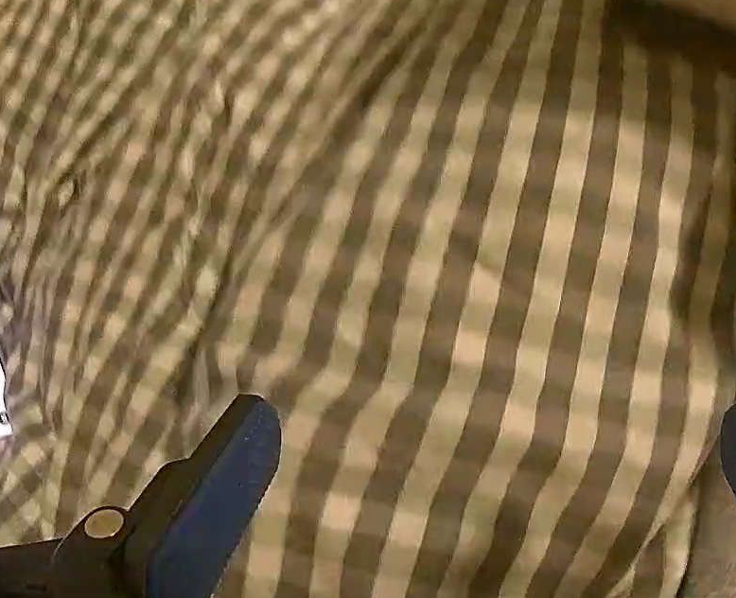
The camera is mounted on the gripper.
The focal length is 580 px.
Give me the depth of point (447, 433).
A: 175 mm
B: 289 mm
A

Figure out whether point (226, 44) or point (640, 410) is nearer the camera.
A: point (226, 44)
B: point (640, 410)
B

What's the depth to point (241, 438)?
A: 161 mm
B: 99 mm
B

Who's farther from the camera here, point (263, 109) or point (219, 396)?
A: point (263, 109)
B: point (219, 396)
A

